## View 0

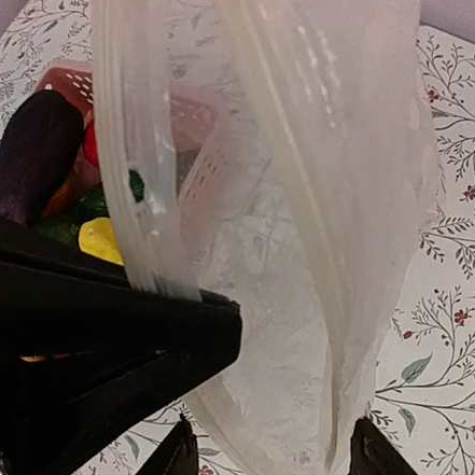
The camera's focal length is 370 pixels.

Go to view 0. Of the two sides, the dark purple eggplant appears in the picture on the left.
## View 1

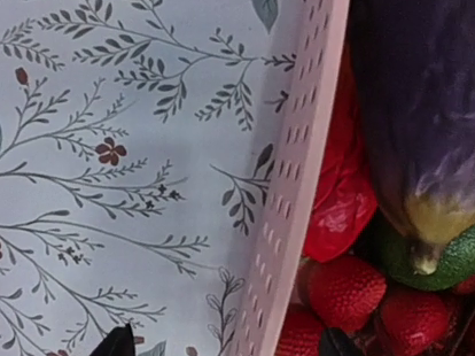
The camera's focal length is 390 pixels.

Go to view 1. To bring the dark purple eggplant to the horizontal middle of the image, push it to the left.
